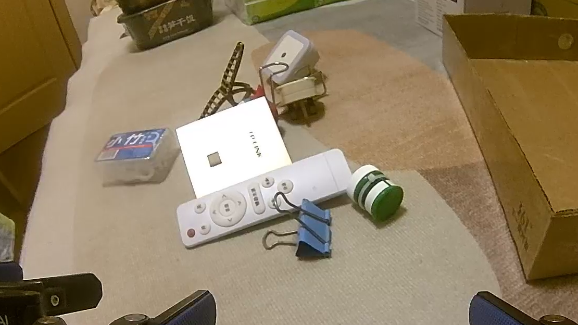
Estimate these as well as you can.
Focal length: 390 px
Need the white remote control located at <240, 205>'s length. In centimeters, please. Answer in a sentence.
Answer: The length of the white remote control located at <240, 205> is about 14.4 cm.
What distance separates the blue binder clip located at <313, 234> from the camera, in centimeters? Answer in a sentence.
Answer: The blue binder clip located at <313, 234> lies at roughly 27.3 cm from the camera.
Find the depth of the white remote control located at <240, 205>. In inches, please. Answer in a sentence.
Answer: Relative to the camera, the white remote control located at <240, 205> sits at a depth of 11.7 in.
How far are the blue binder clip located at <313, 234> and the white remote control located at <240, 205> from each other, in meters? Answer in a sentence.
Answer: A straight line from the blue binder clip located at <313, 234> to the white remote control located at <240, 205> would be 0.066 m long.
